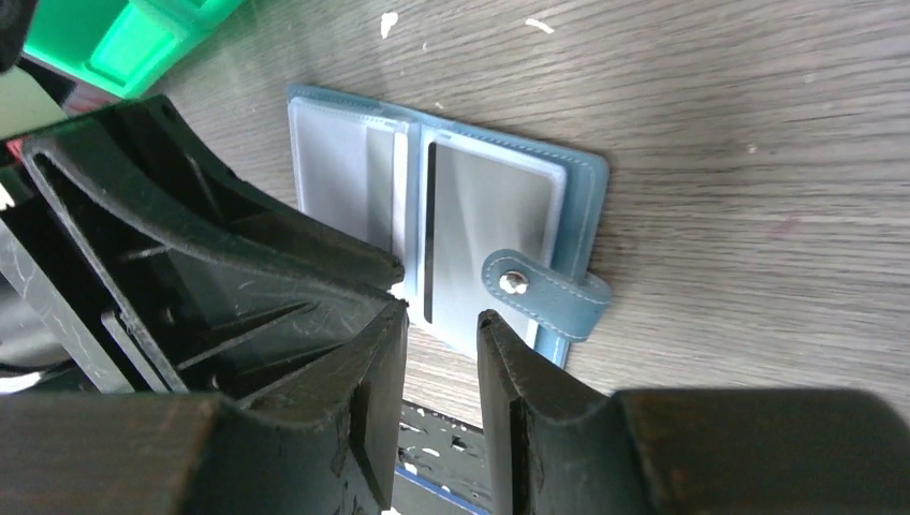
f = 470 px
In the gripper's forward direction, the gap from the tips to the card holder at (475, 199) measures 4.5 centimeters.
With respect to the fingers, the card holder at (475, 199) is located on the right.
